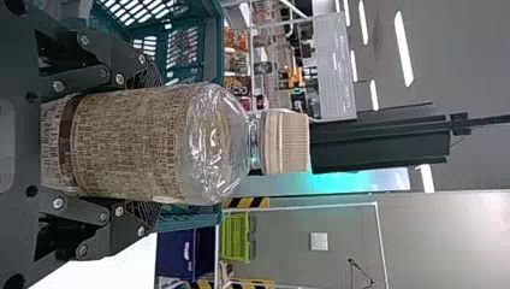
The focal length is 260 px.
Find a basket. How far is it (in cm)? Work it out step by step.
Pixel: (238, 228)
Edge pixels: (238, 214), (238, 260)
Span in the image = 260 − 214 = 46 px
Physical span ≈ 30.8 cm
Depth = focal length × physical span ÷ span in the image = 260 × 30.8 ÷ 46 = 174.1 cm
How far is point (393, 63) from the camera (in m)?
4.76
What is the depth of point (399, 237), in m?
1.86
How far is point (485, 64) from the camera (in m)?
2.45
